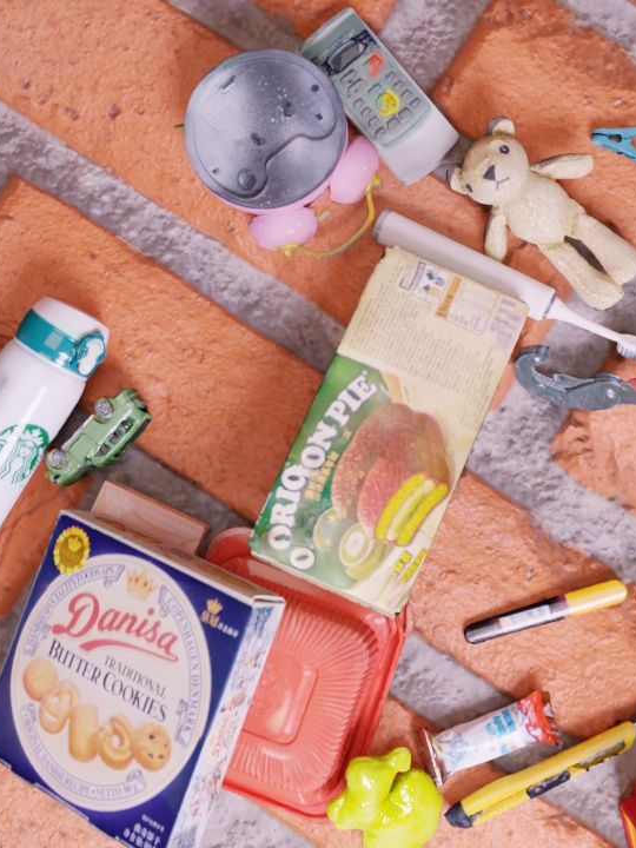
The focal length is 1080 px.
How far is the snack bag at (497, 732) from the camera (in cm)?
78.7
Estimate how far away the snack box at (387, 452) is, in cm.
75.8
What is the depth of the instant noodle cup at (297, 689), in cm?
77.0
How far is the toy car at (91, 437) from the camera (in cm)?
79.8
